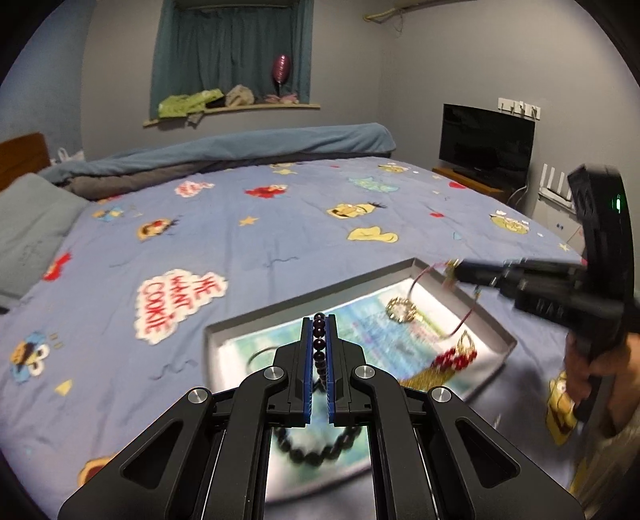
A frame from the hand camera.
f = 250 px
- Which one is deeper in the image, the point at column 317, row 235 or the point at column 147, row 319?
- the point at column 317, row 235
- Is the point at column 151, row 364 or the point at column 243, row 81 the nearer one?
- the point at column 151, row 364
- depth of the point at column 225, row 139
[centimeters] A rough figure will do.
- around 95 centimetres
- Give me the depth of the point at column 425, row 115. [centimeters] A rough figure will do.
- around 169 centimetres
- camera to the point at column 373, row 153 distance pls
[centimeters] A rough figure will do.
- around 118 centimetres
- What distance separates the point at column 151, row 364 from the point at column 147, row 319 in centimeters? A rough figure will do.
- around 8 centimetres
